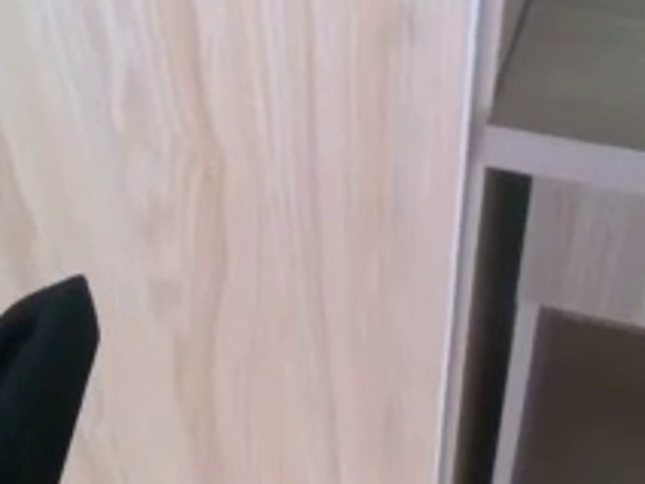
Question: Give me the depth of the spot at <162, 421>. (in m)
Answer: roughly 0.853 meters

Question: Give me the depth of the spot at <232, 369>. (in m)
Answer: roughly 0.770 meters

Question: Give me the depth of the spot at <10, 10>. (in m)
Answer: roughly 0.601 meters

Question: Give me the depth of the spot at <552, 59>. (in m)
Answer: roughly 0.589 meters

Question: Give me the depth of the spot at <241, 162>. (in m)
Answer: roughly 0.621 meters

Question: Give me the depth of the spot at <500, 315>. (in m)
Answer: roughly 0.753 meters

